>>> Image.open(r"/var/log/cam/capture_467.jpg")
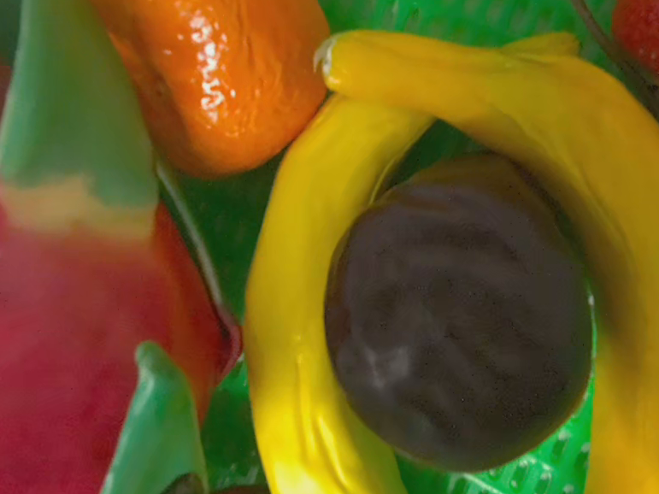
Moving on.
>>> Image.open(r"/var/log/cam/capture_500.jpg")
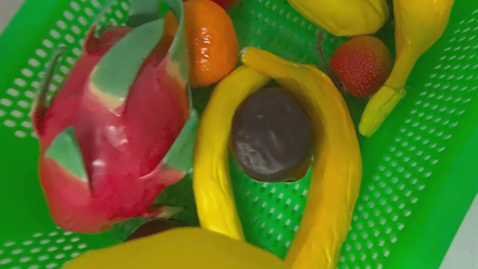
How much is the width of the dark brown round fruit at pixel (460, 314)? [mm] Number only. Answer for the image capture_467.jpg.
52

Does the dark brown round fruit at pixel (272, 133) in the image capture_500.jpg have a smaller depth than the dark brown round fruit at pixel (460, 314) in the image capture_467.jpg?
no

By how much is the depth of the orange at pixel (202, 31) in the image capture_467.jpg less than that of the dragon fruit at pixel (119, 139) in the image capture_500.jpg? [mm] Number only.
95

